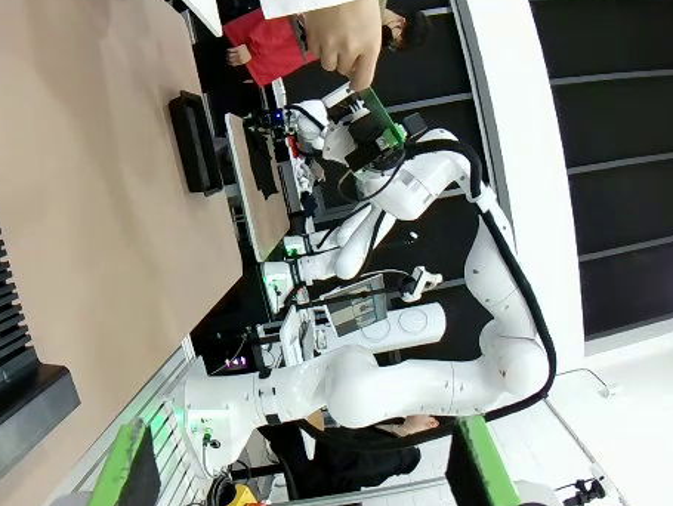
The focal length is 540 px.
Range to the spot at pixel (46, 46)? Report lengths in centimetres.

about 46.3 cm

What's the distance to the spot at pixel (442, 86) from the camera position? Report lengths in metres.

about 4.835 m

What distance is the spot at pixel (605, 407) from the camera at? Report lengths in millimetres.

about 4115 mm

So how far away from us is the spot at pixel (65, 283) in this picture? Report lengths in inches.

about 17.2 in

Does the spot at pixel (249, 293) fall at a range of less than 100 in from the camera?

yep

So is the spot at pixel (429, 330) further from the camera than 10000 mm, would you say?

nope

